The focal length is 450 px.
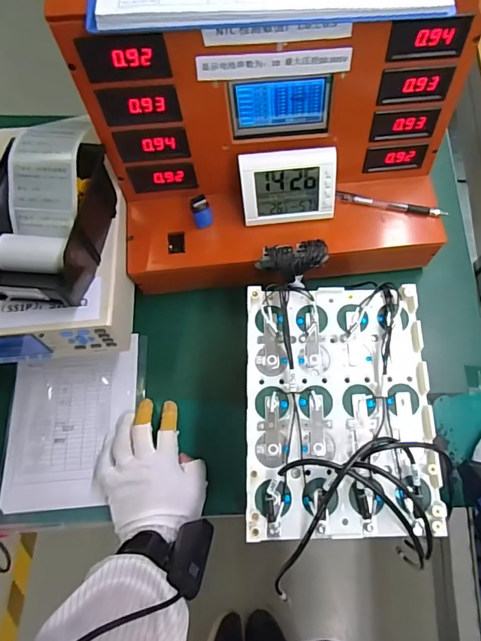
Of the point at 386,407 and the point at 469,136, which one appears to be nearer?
the point at 386,407

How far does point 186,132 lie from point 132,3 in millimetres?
137

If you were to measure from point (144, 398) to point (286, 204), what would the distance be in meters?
0.304

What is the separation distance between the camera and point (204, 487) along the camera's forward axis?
538 mm

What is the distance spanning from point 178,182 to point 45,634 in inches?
18.23

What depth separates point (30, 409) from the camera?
0.601 meters

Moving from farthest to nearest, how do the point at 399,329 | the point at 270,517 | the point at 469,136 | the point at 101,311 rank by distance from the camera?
1. the point at 469,136
2. the point at 101,311
3. the point at 399,329
4. the point at 270,517

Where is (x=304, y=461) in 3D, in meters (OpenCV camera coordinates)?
(0.059, 0.128, 0.407)

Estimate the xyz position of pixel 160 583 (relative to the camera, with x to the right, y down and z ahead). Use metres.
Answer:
(-0.070, 0.237, 0.421)

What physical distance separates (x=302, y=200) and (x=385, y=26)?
197 millimetres

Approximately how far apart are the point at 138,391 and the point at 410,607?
0.921 meters

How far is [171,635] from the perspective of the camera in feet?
1.301

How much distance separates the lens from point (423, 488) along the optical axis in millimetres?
395

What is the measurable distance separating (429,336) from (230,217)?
0.319 m

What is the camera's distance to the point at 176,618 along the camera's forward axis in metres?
0.407

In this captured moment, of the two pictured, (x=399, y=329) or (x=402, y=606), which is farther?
(x=402, y=606)

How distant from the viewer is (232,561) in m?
1.172

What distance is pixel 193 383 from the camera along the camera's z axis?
0.602m

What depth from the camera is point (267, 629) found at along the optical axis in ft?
3.764

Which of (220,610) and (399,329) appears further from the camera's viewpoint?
(220,610)

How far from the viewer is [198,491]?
531mm

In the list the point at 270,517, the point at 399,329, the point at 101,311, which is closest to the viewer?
the point at 270,517

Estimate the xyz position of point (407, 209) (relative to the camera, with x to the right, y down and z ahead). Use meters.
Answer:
(0.217, -0.144, 0.554)
